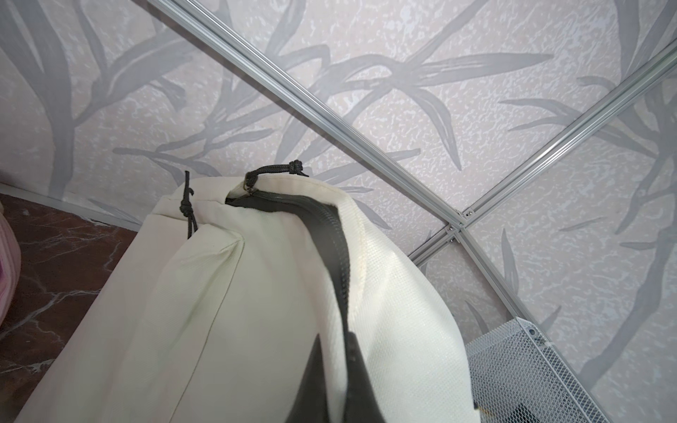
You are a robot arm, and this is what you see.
Input: Need depth of the surface at (462, 77) from the camera. Roughly is fine. Answer in a sentence.
Output: It's 0.44 meters away.
Input: Need depth of the surface at (386, 229) from the camera. Roughly is fine. Answer in a sentence.
Output: It's 0.67 meters away.
Input: Need depth of the surface at (616, 48) from the camera. Roughly is fine. Answer in a sentence.
Output: It's 0.46 meters away.
Input: Need depth of the surface at (480, 20) from the camera. Roughly is fine. Answer in a sentence.
Output: It's 0.38 meters away.
Input: Need depth of the surface at (508, 312) from the camera. Roughly is fine. Answer in a sentence.
Output: It's 0.55 meters away.
